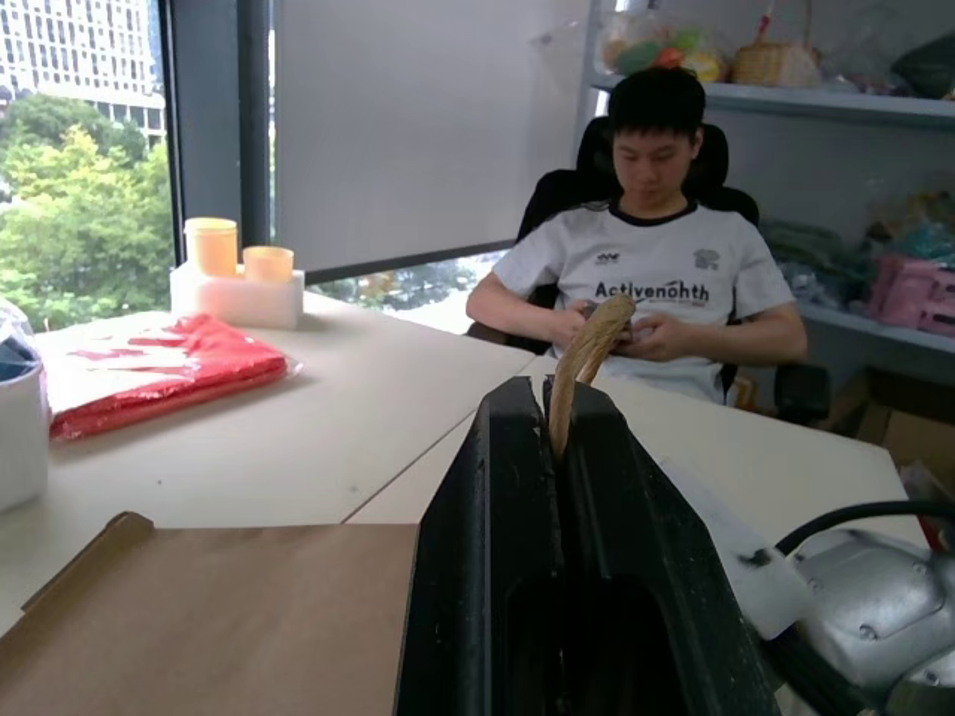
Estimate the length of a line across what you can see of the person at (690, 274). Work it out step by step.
Real size ≈ 46.8 cm
Edges: (589, 203), (805, 355)
Size in the image = √((805 - 589)² + (355 - 203)²) = 264 px
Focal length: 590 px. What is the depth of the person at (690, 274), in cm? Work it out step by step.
Distance from the camera = focal length · real size / size in the image = 590 · 46.8 / 264 = 104.6 cm
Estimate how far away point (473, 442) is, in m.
0.078
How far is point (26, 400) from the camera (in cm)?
35.3
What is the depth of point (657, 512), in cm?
6.5
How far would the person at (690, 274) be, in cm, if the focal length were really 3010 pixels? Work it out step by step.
Distance from the camera = focal length · real size / size in the image = 3010 · 46.8 / 264 = 533.6 cm
